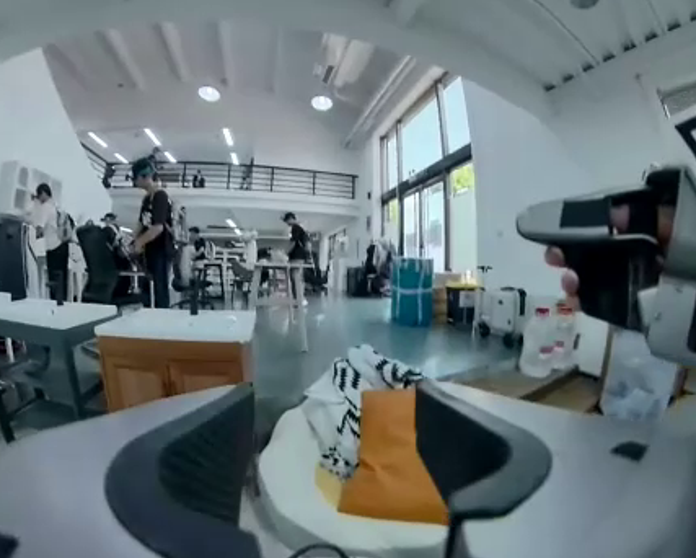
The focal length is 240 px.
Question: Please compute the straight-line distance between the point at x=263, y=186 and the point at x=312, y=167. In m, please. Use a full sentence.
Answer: The vector from the point at x=263, y=186 to the point at x=312, y=167 has a length of 1.556 metres.

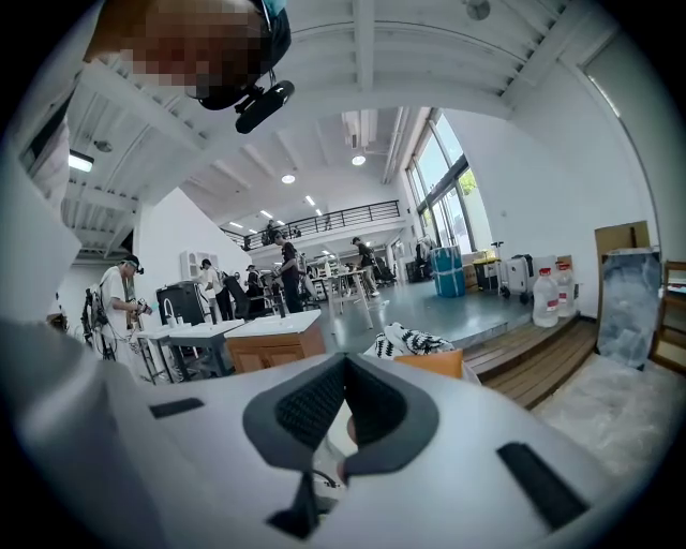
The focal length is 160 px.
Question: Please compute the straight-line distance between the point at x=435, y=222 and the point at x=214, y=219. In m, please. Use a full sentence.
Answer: The vector from the point at x=435, y=222 to the point at x=214, y=219 has a length of 9.485 metres.

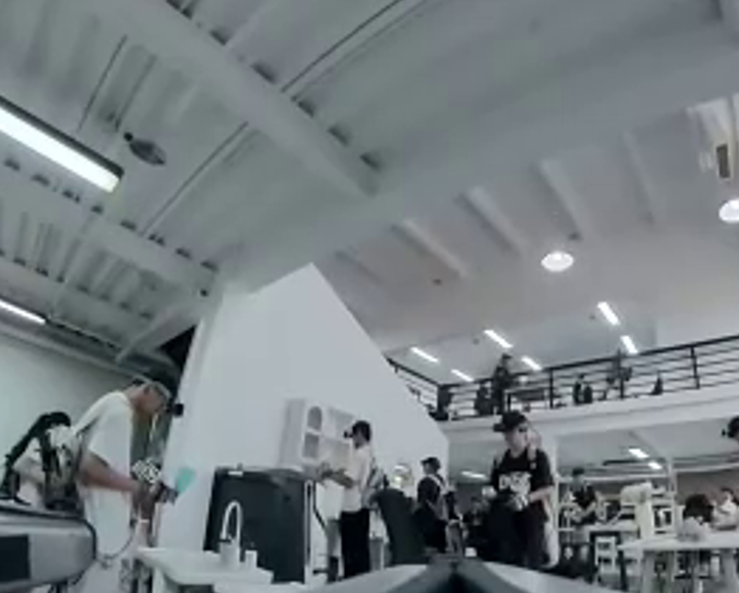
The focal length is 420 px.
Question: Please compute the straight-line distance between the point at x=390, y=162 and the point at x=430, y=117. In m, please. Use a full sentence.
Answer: The vector from the point at x=390, y=162 to the point at x=430, y=117 has a length of 0.371 metres.

